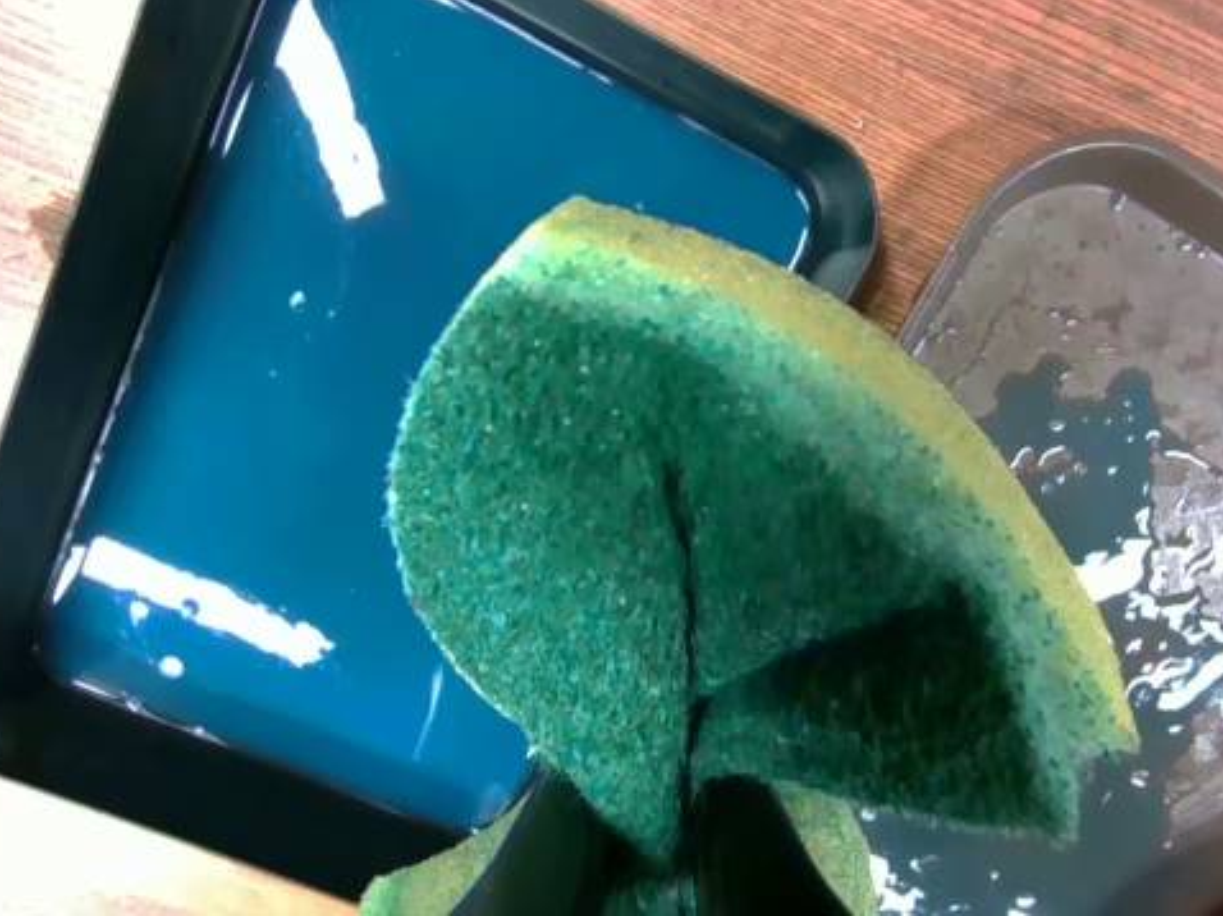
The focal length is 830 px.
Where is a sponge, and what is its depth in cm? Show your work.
Pixel: (740, 579)
Endpoints: (468, 298), (998, 828)
Size in the image = √((998 − 468)² + (828 − 298)²) = 750 px
Actual size ≈ 6.6 cm
Depth = focal length × actual size / size in the image = 830 × 6.6 / 750 = 7.3 cm
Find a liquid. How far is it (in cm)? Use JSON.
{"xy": [410, 134], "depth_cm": 24.1}
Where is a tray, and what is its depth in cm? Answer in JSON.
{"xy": [1216, 392], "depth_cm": 27.4}
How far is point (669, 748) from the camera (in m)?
0.07
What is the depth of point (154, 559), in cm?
26.8
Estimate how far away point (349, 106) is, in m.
0.24
